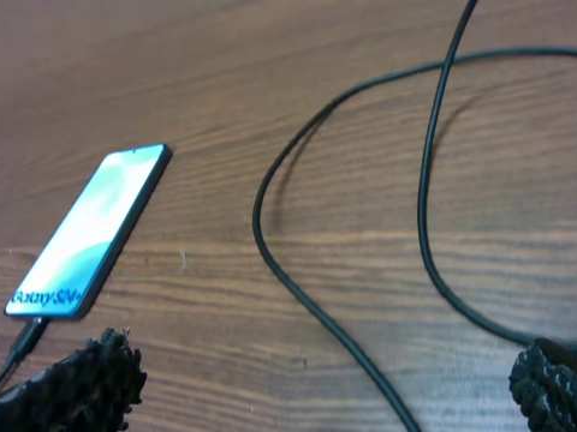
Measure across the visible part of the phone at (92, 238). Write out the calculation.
Actual span ≈ 15.6 cm
Opposite edges: (41, 315), (156, 144)
Span in the image = √((156 − 41)² + (315 − 144)²) = 206 px
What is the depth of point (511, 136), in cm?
23.3
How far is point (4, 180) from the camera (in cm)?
41.6
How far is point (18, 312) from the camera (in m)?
0.27
